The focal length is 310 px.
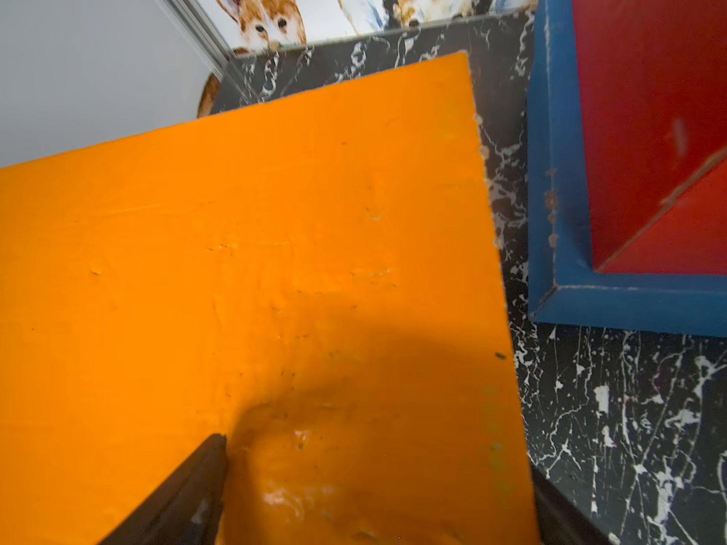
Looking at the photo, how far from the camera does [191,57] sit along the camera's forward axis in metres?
0.55

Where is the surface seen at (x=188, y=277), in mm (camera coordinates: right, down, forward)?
(-64, 2, 110)

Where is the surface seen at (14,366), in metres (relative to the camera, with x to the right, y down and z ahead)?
(-0.141, 0.035, 0.120)

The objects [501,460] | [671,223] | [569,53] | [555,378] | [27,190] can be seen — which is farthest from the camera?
[555,378]

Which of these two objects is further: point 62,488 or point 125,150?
point 125,150

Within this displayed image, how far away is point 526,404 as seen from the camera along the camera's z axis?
27.2cm

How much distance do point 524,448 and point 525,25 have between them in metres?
0.49

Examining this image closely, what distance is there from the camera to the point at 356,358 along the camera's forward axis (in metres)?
0.09

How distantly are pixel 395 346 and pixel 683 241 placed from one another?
142 mm

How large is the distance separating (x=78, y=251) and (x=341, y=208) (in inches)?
4.58

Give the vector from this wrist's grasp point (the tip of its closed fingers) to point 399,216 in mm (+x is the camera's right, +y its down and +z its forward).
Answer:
(12, -68, 4)

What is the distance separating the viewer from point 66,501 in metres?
0.10

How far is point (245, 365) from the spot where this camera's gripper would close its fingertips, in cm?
4.4

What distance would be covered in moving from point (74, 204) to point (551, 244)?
0.840 ft

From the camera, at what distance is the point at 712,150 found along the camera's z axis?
92 millimetres

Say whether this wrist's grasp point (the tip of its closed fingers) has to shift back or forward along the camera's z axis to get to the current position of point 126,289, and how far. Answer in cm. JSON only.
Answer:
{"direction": "forward", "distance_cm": 2.1}

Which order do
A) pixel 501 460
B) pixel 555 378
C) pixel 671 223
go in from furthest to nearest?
1. pixel 555 378
2. pixel 671 223
3. pixel 501 460

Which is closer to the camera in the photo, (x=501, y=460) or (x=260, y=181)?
(x=501, y=460)

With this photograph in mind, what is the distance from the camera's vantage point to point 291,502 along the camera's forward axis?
0.08m

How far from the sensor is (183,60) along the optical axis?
0.53 metres

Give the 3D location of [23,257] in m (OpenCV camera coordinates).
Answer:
(-0.153, -0.006, 0.134)

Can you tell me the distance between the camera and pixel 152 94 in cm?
49.3

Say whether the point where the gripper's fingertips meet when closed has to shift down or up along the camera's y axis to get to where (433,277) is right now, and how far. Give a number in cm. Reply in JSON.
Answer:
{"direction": "up", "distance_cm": 5.0}

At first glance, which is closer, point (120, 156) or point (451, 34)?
point (120, 156)

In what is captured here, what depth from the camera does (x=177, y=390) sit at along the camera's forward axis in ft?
0.32

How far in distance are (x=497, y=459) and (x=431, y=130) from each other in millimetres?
93

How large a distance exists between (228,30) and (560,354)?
0.71 metres
